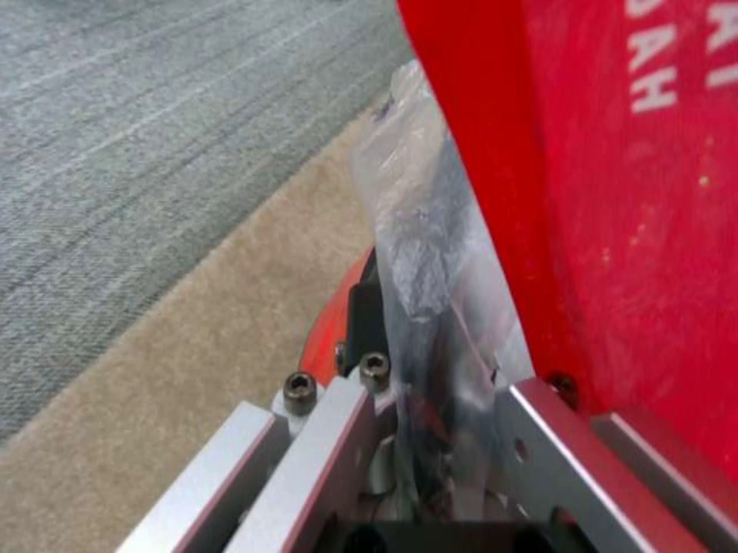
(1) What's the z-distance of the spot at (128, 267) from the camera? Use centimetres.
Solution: Around 39.6cm.
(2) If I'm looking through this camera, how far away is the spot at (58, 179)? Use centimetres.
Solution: Around 41.8cm.
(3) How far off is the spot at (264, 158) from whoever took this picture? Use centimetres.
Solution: Depth: 52.3cm.
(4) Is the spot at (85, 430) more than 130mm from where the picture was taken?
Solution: yes
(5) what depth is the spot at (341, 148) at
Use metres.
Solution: I'd estimate 0.573m.
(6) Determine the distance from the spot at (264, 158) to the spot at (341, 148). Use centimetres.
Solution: It's about 11.8cm.
